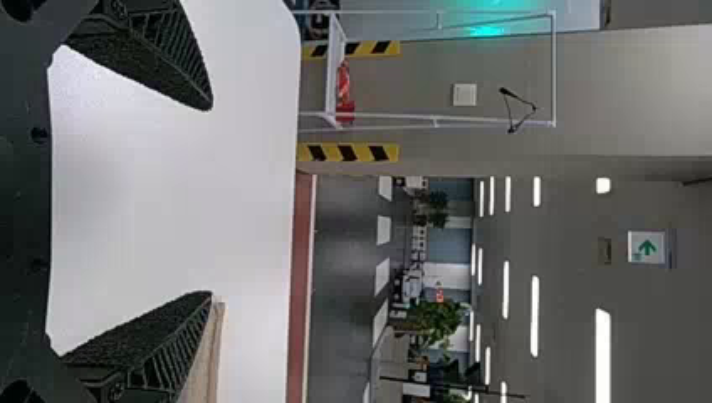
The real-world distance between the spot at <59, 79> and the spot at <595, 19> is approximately 97.5 inches.
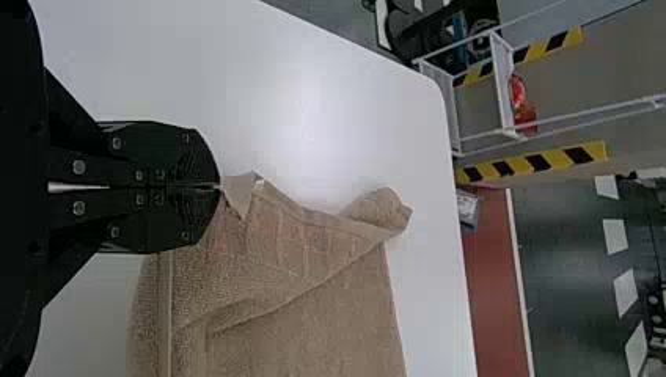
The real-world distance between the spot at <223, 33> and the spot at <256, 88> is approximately 2.2 inches.
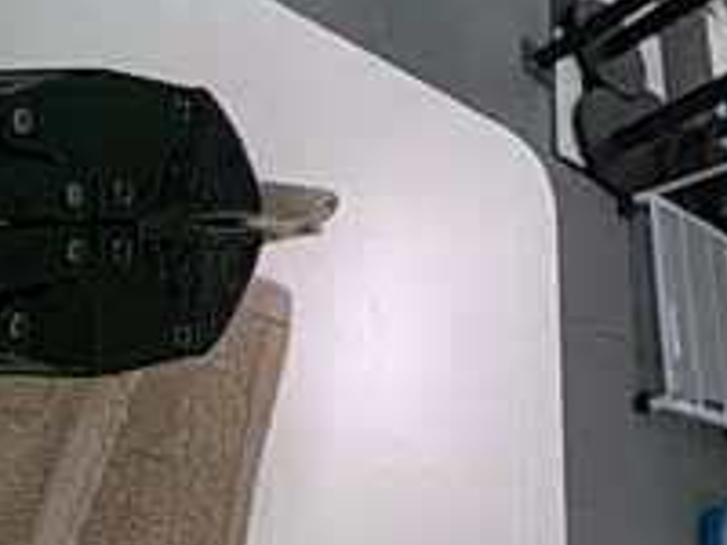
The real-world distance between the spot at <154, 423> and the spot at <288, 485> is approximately 2.3 inches.
